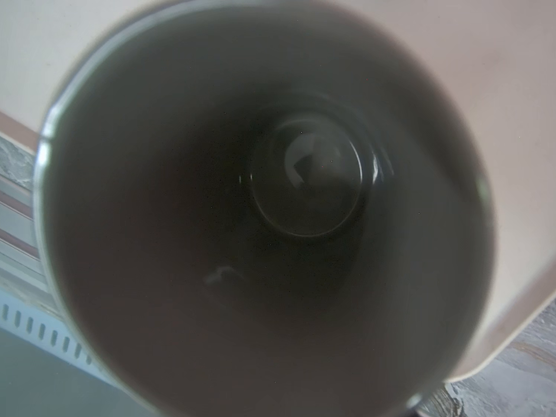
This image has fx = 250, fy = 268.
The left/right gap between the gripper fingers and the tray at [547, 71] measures 12.2 centimeters right.
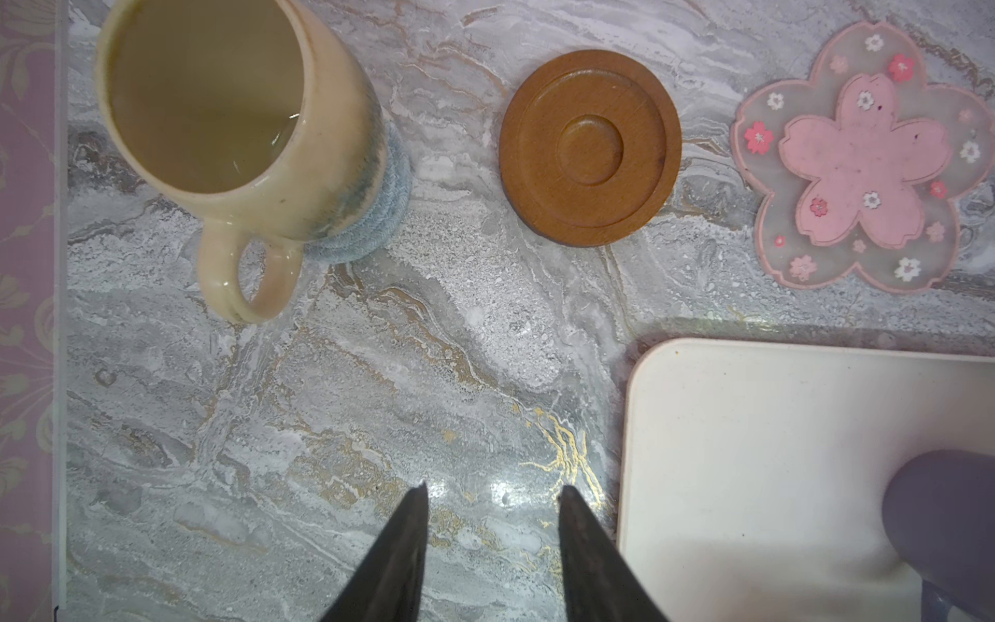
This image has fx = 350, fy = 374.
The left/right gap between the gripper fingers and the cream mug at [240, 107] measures 12.9 centimeters left.
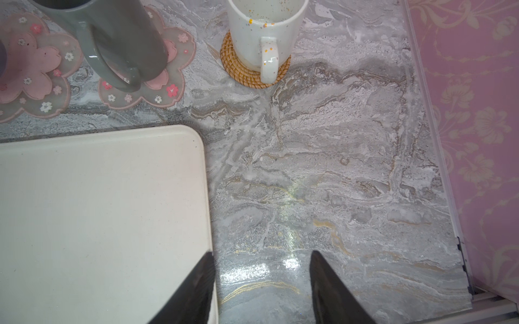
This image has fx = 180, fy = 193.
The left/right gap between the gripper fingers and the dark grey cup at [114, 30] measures 14.4 centimeters left.
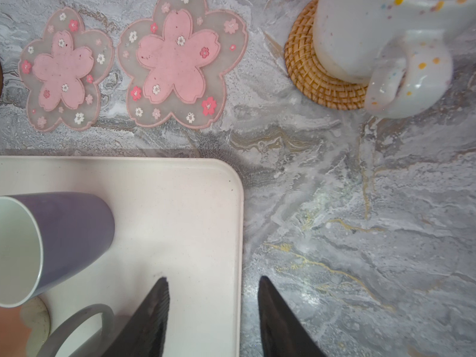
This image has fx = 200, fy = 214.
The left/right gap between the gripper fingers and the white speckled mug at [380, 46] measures 9.9 centimeters right.
